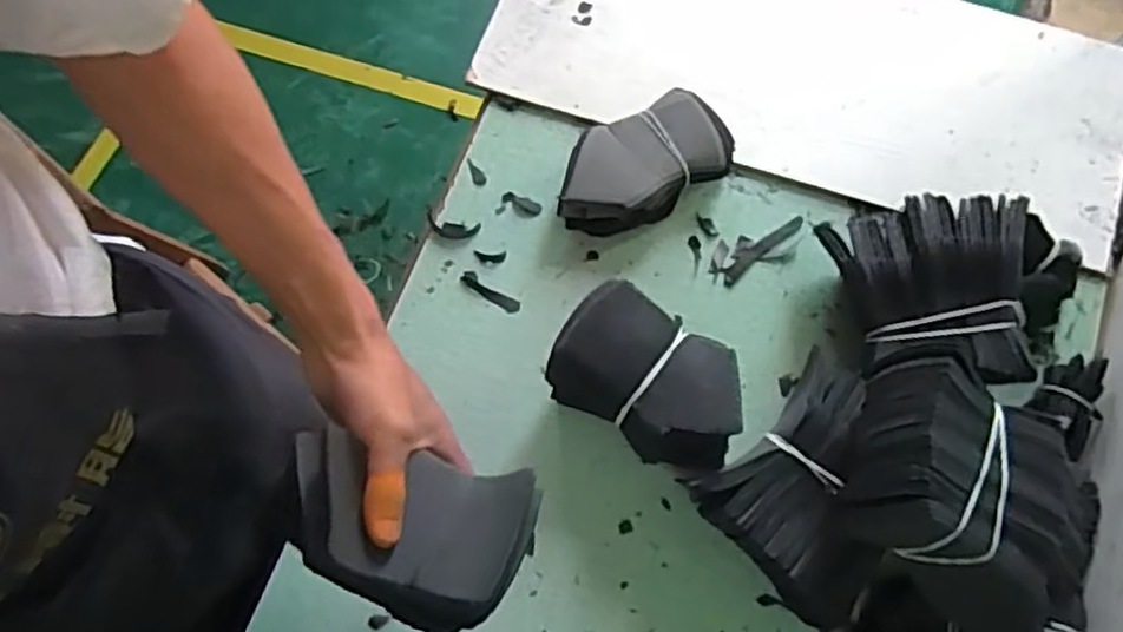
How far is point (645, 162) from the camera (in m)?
0.65
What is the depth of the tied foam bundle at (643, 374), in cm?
59.3
